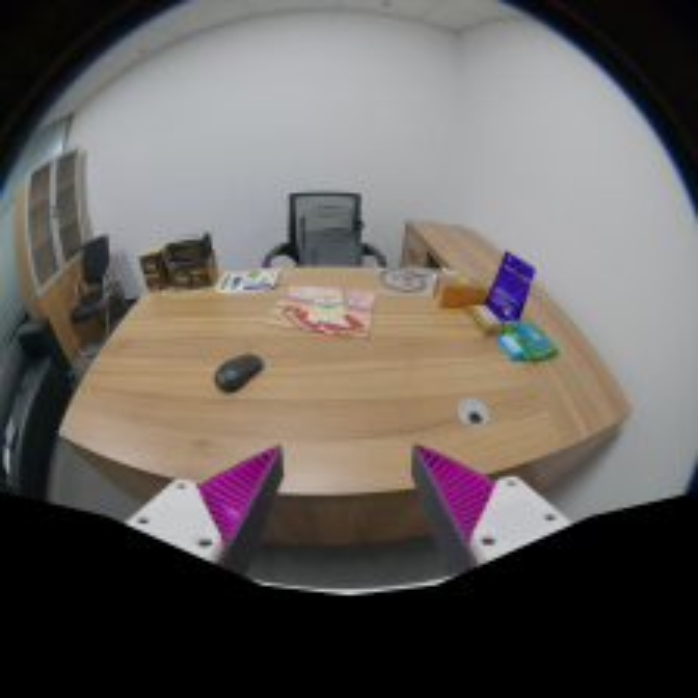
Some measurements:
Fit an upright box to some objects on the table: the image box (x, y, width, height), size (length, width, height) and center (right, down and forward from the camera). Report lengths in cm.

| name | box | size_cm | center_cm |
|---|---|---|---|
| black computer mouse | [215, 355, 50, 38] | [10.3, 5.2, 3.1] | [-21.5, 4.7, 50.4] |

